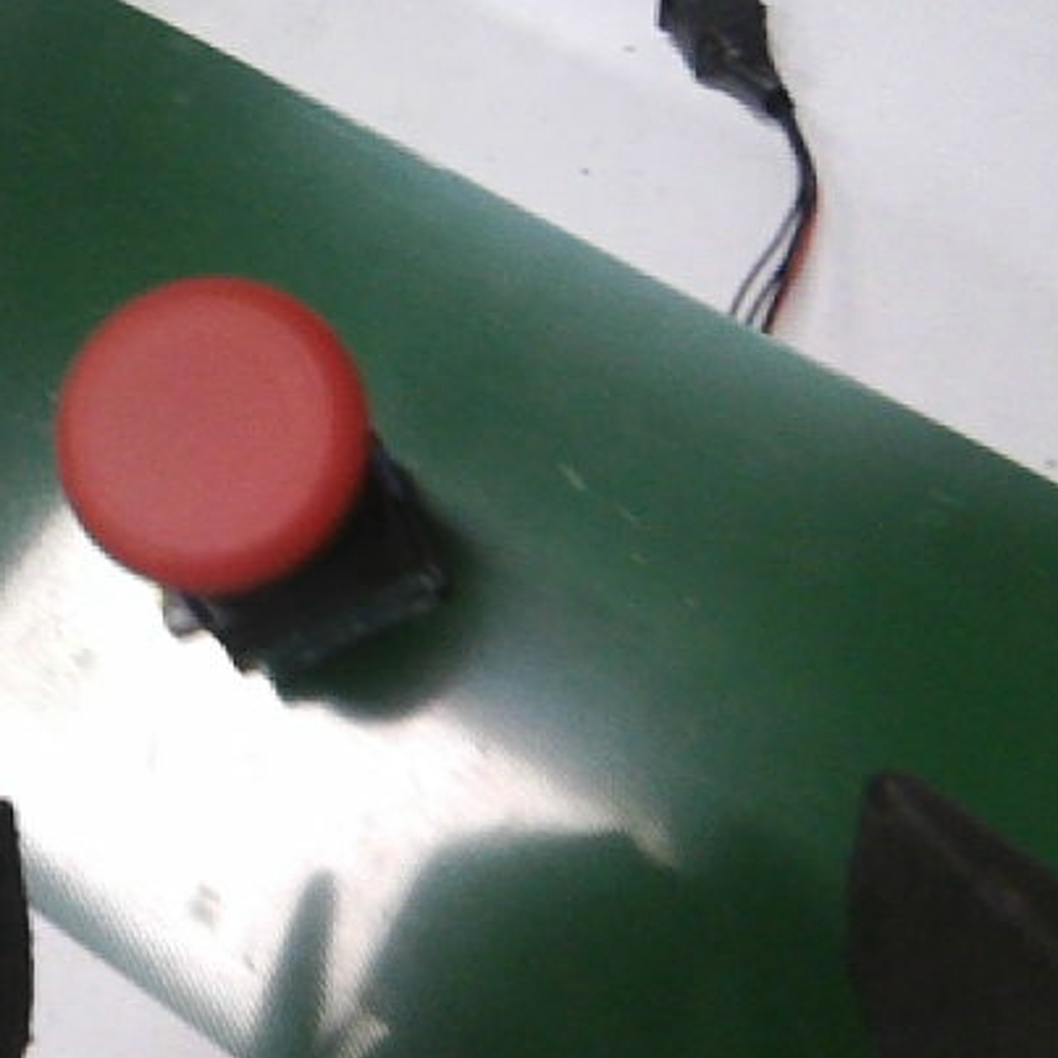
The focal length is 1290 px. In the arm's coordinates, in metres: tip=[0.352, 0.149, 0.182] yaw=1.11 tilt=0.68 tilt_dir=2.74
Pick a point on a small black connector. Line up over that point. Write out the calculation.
Small black connector: pixel (712, 14)
Going straight down, the gripper lands at: (493, 921)
Error right in the picture ≈ 0.057 m
Error up in the picture ≈ 0.210 m
Picture right, in the arm's axes = (cos(yaw), sin(yaw)) = (cos(1.11), sin(1.11)) = (0.445, 0.896)
Picture up, in the arm's axes = (-sin(yaw), cos(yaw)) = (-0.896, 0.445)
Move = error right * picture right + error up * picture up = 0.057 * (0.445, 0.896) + 0.210 * (-0.896, 0.445) = (-0.163, 0.145) m
New position = tip + move = (0.352, 0.149) + (-0.163, 0.145) = (0.189, 0.294) m
Length of the move = sqrt((-0.163)^2 + 0.145^2) = 0.218 m
Already lined up (within 0.02 m)? 0.218 >= 0.02, so no
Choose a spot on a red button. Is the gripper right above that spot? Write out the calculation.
Red button: pixel (211, 421)
Going straight down, the gripper lands at: (493, 921)
Error right in the picture ≈ -0.027 m
Error up in the picture ≈ 0.050 m
Picture right, in the arm's axes = (cos(yaw), sin(yaw)) = (cos(1.11), sin(1.11)) = (0.445, 0.896)
Picture up, in the arm's axes = (-sin(yaw), cos(yaw)) = (-0.896, 0.445)
Move = error right * picture right + error up * picture up = -0.027 * (0.445, 0.896) + 0.050 * (-0.896, 0.445) = (-0.057, -0.002) m
New position = tip + move = (0.352, 0.149) + (-0.057, -0.002) = (0.295, 0.147) m
Length of the move = sqrt((-0.057)^2 + (-0.002)^2) = 0.057 m
Lined up (within 0.02 m)? 0.057 >= 0.02, so no
